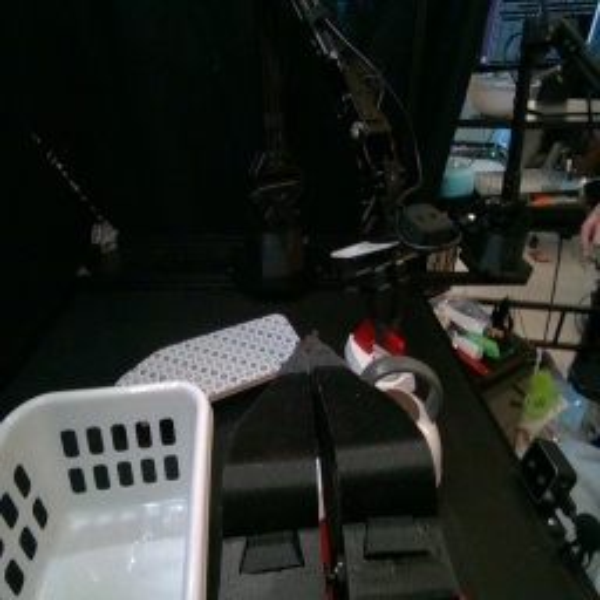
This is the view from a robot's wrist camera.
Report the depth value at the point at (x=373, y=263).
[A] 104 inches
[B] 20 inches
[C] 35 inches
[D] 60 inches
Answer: B
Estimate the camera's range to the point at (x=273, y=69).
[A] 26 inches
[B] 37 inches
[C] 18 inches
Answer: A
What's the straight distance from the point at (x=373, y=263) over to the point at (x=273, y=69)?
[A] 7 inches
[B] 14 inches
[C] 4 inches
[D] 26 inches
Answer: B
